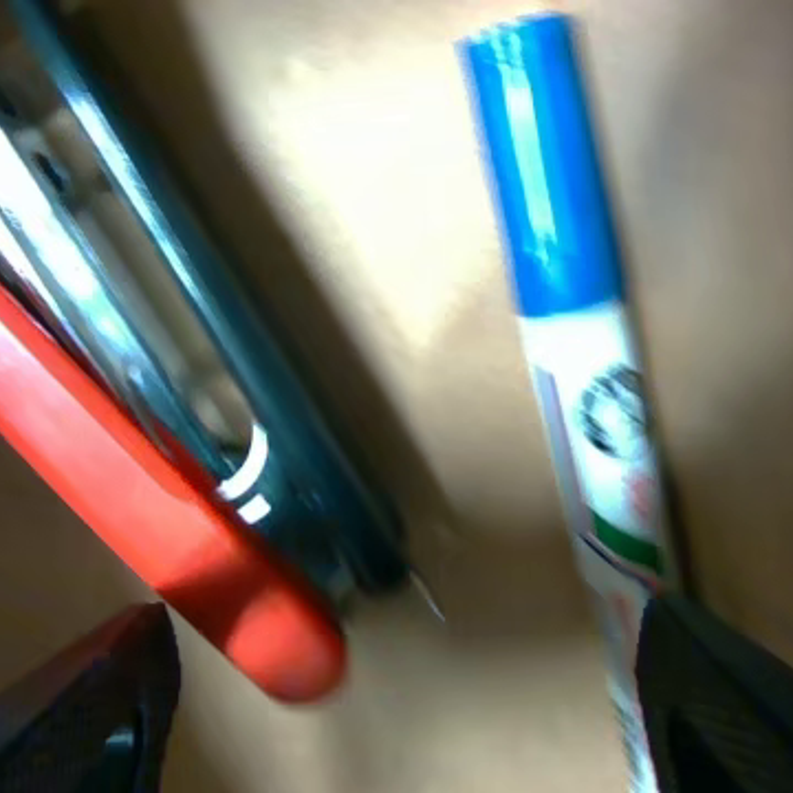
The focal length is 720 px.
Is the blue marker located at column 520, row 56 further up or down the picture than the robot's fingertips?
up
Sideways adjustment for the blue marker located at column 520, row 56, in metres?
0.015 m to the right
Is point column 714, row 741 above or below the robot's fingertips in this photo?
below
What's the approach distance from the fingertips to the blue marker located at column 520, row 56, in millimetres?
approximately 32 mm
